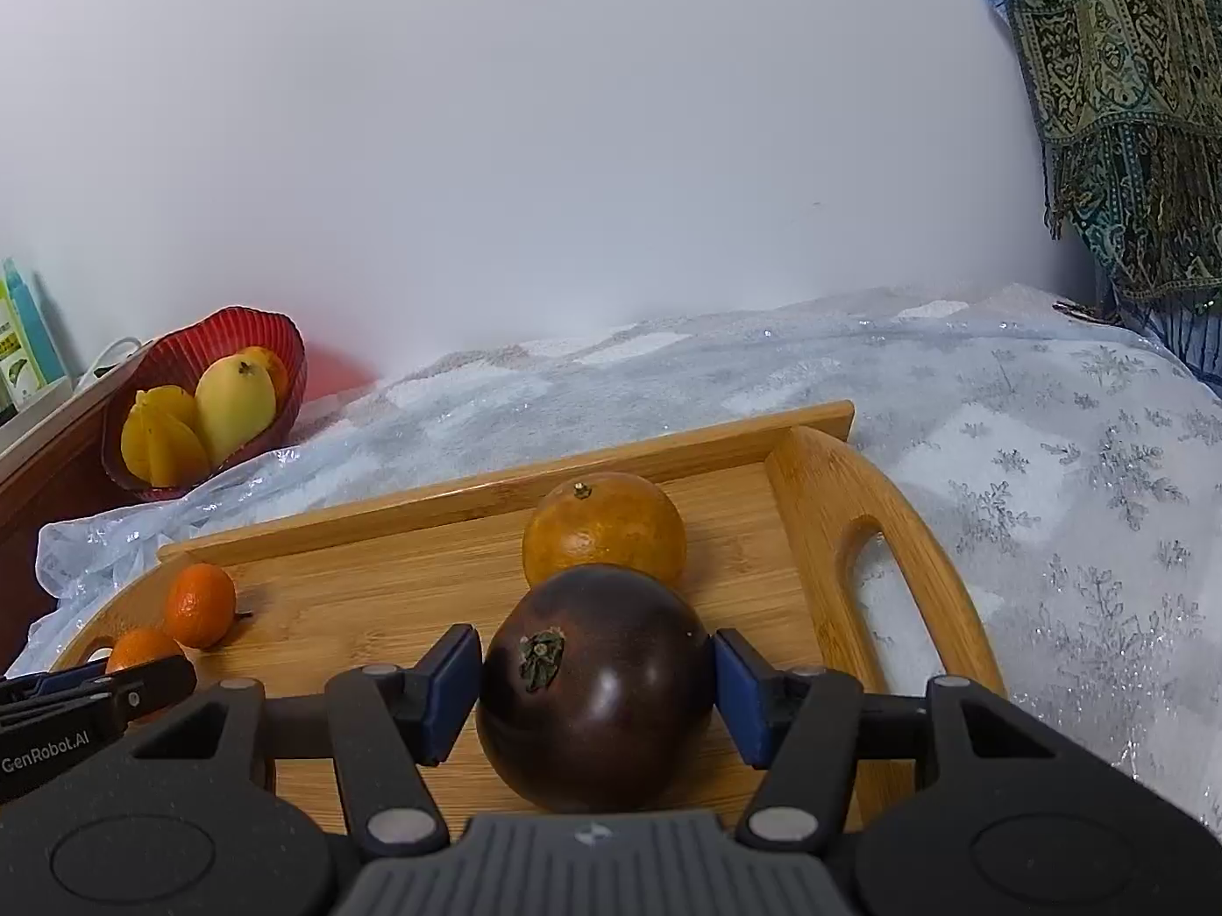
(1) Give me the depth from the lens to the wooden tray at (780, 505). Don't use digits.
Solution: Ten inches.
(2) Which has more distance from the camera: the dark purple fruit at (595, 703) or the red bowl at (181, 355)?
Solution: The red bowl.
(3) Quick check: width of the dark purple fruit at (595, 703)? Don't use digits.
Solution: Two inches.
